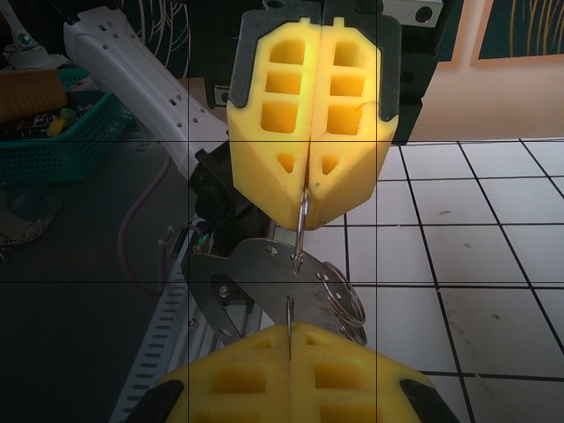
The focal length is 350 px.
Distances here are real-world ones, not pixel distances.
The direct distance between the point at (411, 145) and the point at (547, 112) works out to 25.5 cm.
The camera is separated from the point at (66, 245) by 51.8 cm.
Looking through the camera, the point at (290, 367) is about 6.8 cm away.
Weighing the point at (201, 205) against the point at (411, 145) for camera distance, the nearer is the point at (201, 205).
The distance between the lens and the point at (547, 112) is 61.8 cm.
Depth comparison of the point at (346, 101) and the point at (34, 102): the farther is the point at (34, 102).
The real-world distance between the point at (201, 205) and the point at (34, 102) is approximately 44.4 cm.
